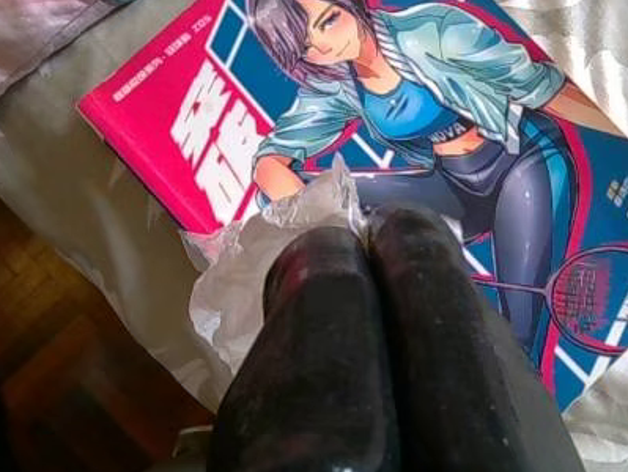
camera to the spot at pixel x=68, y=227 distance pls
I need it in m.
Around 0.271m.

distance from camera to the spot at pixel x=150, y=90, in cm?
About 23.6cm.

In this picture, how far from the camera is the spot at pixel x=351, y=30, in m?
The camera is 0.233m from the spot at pixel x=351, y=30.

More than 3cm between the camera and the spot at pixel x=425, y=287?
yes

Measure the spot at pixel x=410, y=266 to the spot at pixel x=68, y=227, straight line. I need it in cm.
Looks like 22.9cm.

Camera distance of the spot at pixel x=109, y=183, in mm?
Maybe 253mm.

